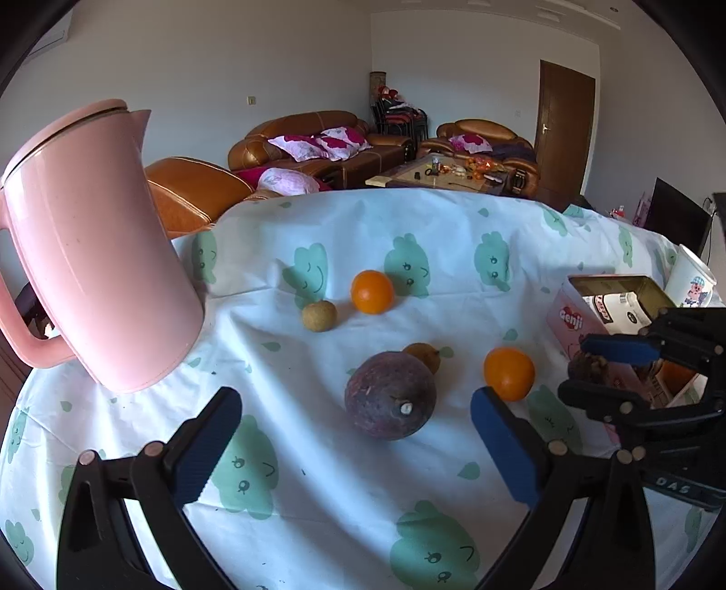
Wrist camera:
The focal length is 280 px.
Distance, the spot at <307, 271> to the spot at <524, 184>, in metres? 3.405 metres
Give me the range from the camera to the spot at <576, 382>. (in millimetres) 116 millimetres
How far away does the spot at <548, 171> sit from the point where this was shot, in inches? 120.7 inches
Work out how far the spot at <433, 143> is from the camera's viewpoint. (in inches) 115.7 inches
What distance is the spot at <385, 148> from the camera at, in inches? 108.9 inches
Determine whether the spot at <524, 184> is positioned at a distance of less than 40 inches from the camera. no
